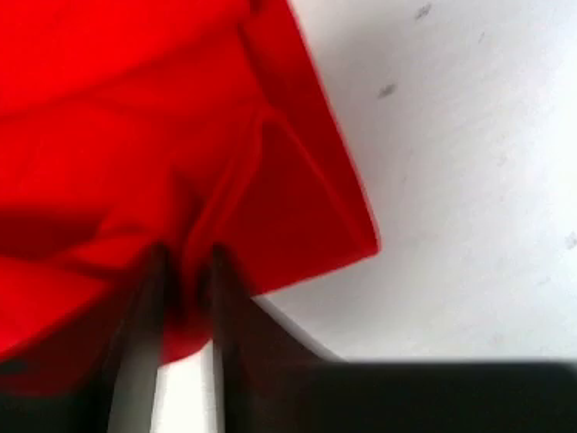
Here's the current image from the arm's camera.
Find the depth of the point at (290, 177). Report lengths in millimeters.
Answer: 173 millimeters
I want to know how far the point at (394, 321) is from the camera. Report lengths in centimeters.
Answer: 20.1 centimeters
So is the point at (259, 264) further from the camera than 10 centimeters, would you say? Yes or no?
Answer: Yes
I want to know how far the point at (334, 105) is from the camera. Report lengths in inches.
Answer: 6.6 inches
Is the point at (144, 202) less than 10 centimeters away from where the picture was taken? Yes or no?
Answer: No
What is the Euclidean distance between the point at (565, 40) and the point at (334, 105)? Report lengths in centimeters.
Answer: 6.0 centimeters
